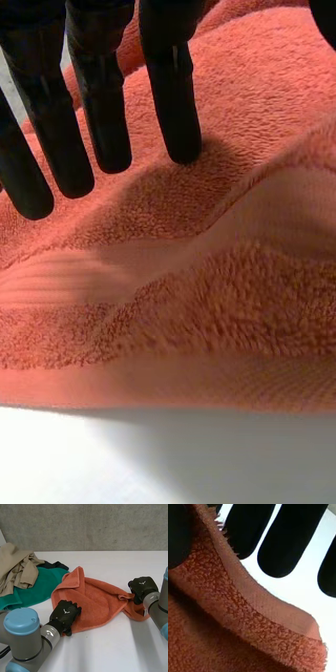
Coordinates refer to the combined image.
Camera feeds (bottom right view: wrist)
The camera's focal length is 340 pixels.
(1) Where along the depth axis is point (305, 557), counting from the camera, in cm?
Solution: 39.2 centimeters or so.
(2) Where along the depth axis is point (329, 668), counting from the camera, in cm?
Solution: 26.3 centimeters or so.
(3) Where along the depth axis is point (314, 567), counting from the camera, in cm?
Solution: 38.5 centimeters or so.
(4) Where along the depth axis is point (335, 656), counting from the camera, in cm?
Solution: 27.9 centimeters or so.
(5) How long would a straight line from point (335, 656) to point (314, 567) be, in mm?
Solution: Looks like 132 millimeters.
